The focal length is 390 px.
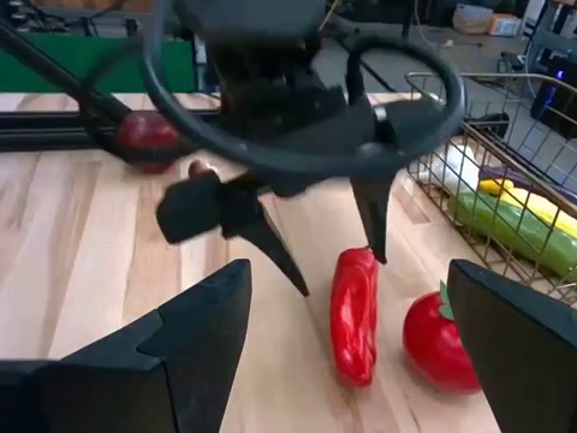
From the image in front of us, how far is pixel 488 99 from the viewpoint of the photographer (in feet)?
9.679

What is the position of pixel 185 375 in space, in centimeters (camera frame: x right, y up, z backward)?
(-1.7, -2.7, -6.7)

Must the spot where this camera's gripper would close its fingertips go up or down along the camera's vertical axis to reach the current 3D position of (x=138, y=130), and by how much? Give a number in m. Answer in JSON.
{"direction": "up", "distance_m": 0.110}

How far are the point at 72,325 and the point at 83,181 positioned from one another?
201 mm

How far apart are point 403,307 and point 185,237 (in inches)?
7.57

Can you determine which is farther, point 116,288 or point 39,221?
point 39,221

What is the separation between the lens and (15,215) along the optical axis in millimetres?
395

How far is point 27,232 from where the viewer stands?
0.376 meters

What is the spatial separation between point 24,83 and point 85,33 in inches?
18.56

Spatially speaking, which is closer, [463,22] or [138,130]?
[138,130]

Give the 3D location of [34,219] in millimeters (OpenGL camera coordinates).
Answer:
(-240, -3, -392)

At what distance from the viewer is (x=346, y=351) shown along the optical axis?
0.834 ft

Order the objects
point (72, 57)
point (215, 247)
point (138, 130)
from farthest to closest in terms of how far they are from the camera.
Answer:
point (72, 57) → point (138, 130) → point (215, 247)

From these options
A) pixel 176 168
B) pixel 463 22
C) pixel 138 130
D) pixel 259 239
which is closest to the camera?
pixel 259 239

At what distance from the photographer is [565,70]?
2668 millimetres

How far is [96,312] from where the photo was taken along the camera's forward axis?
309 mm

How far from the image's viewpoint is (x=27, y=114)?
0.520 meters

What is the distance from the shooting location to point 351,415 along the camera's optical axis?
0.252m

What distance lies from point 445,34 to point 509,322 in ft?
16.505

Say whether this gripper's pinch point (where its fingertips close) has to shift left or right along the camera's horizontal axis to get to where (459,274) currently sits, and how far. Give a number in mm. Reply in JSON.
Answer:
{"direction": "right", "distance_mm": 27}

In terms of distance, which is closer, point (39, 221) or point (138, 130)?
point (39, 221)

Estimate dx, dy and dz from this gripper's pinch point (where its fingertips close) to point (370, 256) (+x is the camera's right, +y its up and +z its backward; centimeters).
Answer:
(4.9, -1.6, -21.5)

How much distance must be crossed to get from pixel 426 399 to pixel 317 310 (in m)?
0.103

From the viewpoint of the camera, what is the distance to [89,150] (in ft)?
1.641

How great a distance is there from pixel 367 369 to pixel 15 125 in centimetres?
50.5

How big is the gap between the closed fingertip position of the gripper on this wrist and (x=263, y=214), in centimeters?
14.4

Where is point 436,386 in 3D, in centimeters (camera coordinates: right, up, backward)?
(9.8, -11.2, -24.9)
